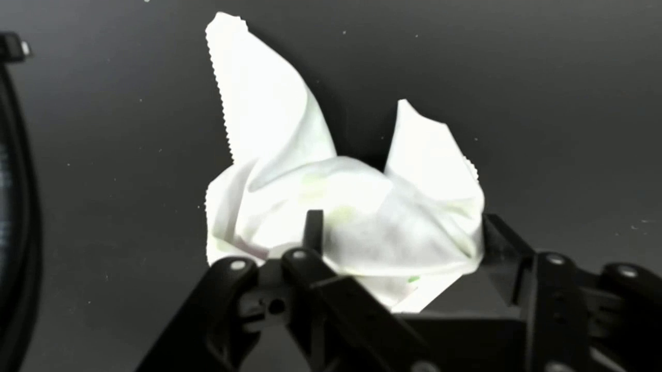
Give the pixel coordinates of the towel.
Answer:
(344, 191)
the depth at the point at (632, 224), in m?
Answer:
0.214
